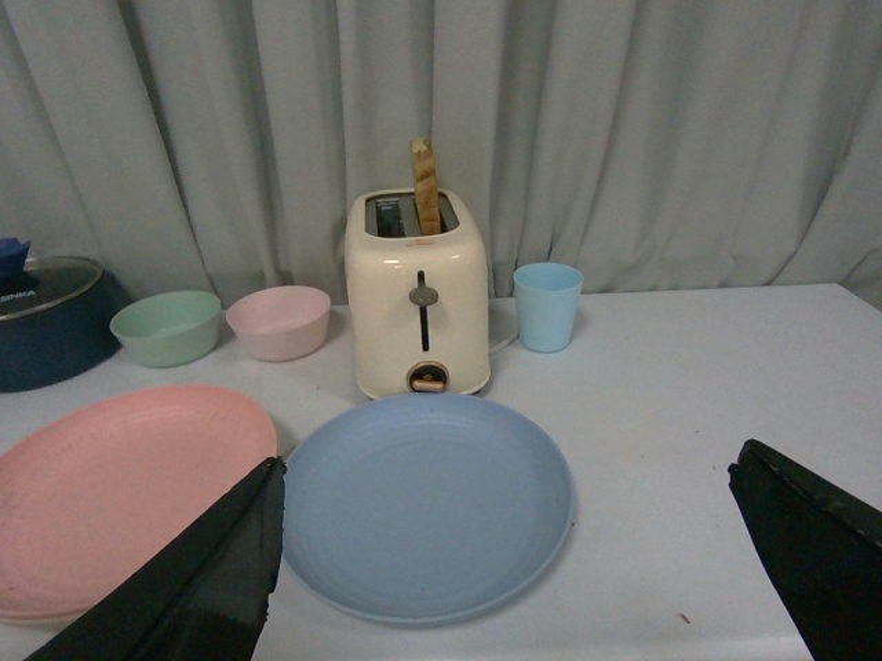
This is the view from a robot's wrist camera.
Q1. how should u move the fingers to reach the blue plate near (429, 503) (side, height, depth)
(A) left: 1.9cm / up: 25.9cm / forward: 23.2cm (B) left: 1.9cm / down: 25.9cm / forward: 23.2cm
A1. (B) left: 1.9cm / down: 25.9cm / forward: 23.2cm

